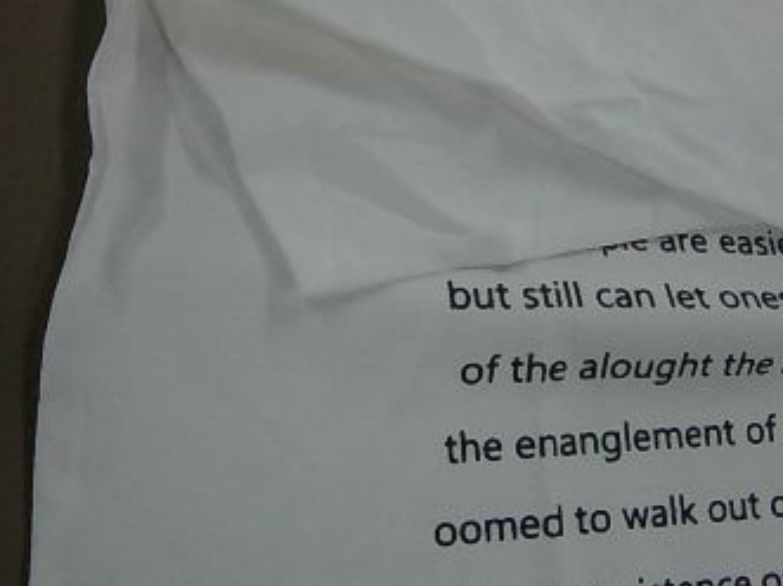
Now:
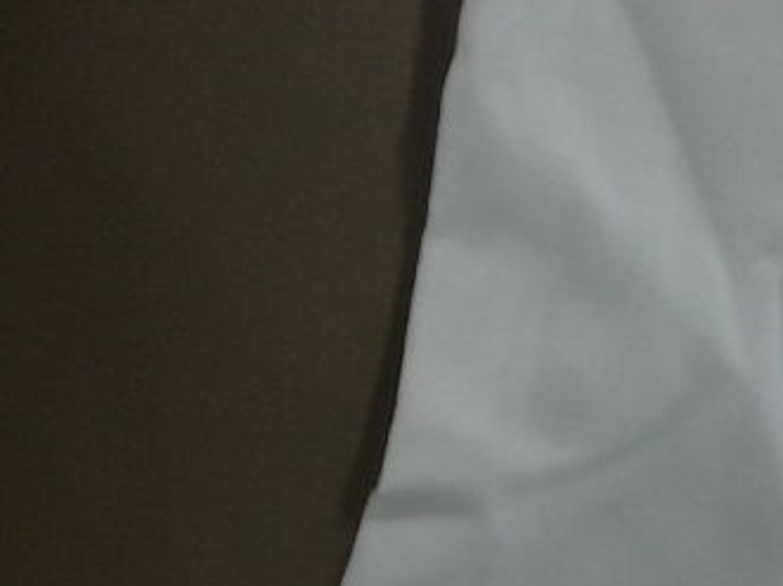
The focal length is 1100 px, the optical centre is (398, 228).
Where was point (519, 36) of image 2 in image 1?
out of view
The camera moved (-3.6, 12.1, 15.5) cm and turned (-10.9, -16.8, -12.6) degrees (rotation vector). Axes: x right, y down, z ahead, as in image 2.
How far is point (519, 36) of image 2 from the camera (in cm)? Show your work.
Match in image 1: out of view, so can't triangulate
Depth by eye ≈ 15.2 cm
